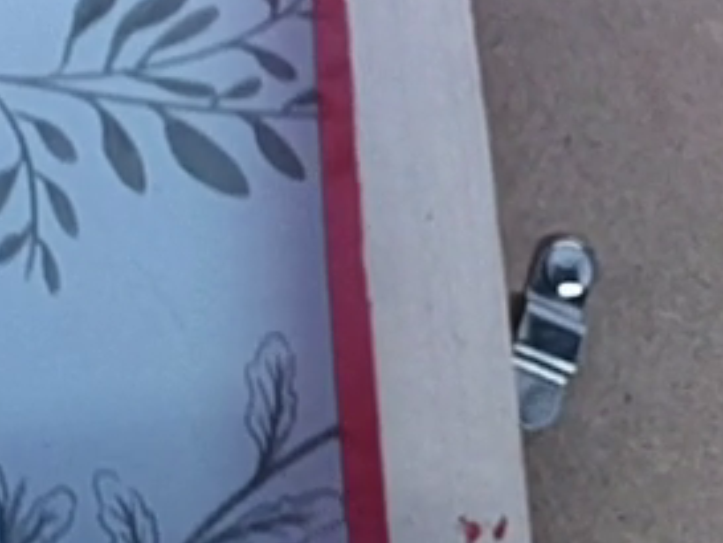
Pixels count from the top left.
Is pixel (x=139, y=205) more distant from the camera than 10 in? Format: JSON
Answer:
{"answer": false}
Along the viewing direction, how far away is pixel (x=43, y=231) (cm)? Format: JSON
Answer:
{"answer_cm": 10.7}
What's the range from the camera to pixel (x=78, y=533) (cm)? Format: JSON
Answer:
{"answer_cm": 9.9}
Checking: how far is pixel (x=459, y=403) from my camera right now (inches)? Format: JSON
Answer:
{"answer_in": 4.1}
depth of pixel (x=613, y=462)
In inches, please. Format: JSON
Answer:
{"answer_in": 4.5}
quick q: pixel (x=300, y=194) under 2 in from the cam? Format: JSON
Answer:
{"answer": false}
